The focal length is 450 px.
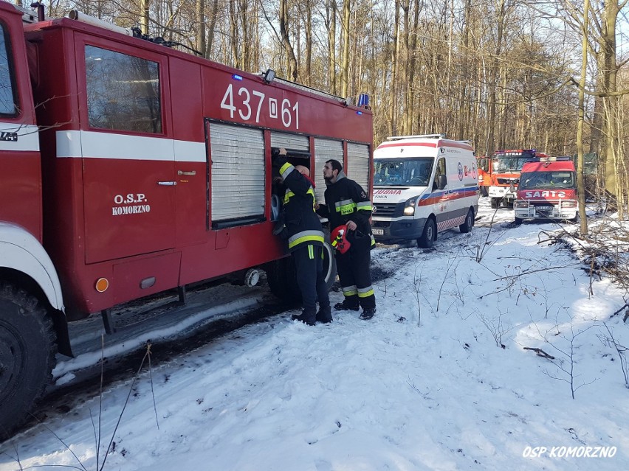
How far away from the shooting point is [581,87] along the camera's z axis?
29.4 ft

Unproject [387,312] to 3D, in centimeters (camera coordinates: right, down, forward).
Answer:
(92, 98, 573)

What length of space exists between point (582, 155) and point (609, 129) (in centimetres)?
110

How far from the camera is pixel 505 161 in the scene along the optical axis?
901 inches

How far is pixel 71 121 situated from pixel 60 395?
86.1 inches

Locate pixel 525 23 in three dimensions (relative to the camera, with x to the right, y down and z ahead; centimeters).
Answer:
(476, -479, 1020)

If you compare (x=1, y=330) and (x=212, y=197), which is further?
(x=212, y=197)

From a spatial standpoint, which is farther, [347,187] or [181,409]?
[347,187]

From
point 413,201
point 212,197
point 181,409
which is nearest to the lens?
point 181,409

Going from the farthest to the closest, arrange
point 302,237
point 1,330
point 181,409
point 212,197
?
1. point 302,237
2. point 212,197
3. point 181,409
4. point 1,330

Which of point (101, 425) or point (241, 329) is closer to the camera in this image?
point (101, 425)

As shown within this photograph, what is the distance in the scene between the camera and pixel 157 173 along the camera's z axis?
12.2ft

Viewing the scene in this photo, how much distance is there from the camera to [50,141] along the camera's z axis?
3.12 meters

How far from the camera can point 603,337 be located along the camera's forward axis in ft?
15.5

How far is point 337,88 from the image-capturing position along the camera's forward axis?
20875mm

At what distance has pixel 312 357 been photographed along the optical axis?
4.25m

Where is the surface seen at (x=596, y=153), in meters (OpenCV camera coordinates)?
(13.54, -3.94, 21.69)

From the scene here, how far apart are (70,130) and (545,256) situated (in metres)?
8.05

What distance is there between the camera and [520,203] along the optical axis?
1441 cm

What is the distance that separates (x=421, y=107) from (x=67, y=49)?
2840cm

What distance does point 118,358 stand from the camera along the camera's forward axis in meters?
4.34

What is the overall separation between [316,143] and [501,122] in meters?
32.9

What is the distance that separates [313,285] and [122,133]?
266 cm
